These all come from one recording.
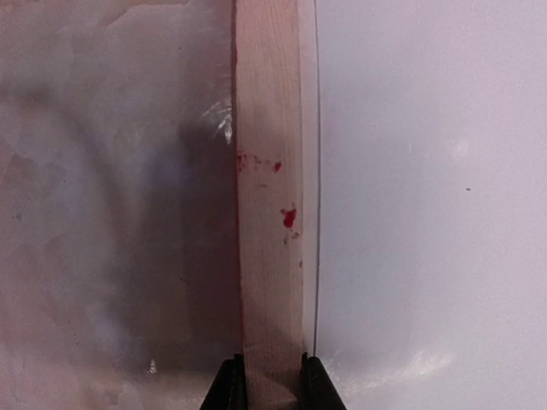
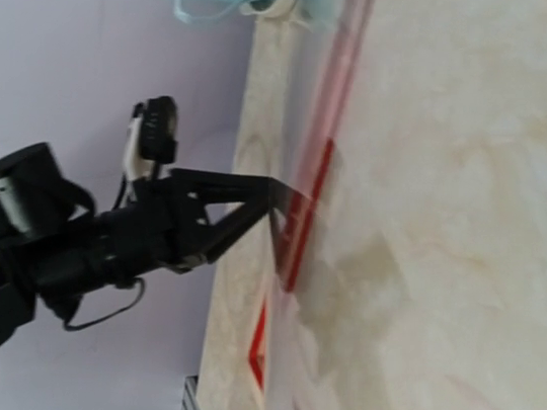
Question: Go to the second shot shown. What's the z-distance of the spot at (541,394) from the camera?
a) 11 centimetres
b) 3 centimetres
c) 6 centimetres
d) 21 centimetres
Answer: d

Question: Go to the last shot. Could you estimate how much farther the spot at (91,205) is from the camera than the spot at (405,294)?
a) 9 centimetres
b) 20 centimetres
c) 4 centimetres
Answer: a

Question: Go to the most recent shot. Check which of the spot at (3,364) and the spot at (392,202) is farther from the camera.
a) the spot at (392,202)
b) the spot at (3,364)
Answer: b

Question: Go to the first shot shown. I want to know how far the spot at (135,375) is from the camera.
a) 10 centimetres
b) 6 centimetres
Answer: a

